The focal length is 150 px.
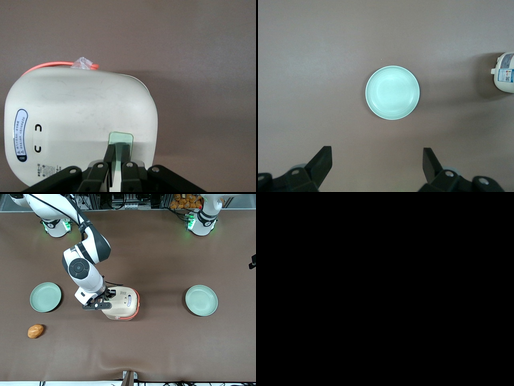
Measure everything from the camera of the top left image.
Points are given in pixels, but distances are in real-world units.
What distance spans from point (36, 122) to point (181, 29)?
0.30 m

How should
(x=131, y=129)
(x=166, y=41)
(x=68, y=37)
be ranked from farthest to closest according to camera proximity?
(x=68, y=37) → (x=166, y=41) → (x=131, y=129)

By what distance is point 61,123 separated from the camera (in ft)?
0.54

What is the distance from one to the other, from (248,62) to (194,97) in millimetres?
124

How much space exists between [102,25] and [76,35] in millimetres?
64

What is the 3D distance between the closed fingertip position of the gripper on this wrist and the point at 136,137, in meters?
0.02

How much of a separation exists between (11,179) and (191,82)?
513 mm

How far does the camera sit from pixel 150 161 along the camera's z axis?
17.7 centimetres

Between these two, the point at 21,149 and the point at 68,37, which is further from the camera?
the point at 68,37

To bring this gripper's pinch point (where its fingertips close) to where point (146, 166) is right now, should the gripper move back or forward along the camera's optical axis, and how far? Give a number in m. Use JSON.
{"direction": "forward", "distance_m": 0.021}

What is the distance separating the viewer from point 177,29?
12.33 inches

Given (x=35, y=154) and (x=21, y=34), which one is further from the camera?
(x=21, y=34)

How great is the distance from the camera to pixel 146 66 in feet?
1.08

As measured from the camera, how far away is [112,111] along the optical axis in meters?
0.16

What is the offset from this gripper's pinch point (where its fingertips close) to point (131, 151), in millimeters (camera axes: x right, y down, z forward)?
(12, 6, 10)

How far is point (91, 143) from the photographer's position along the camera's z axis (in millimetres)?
164

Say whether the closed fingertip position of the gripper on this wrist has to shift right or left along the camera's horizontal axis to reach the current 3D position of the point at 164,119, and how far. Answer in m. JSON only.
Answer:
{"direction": "right", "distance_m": 0.086}

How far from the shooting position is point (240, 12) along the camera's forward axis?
29.6 cm

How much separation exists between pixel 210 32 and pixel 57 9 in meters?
0.33

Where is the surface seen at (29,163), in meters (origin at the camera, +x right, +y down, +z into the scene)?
(-0.116, 0.078, 0.176)

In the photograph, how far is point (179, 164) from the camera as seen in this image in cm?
35.3

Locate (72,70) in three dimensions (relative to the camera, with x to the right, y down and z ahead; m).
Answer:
(-0.065, -0.029, 0.174)

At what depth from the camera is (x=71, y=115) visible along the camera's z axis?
0.16m

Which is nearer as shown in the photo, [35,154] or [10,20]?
[35,154]

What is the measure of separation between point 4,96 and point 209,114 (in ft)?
1.58

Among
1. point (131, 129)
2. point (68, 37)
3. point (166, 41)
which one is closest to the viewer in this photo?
point (131, 129)

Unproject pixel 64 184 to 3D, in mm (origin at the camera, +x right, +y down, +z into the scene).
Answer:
(-40, 54, 94)
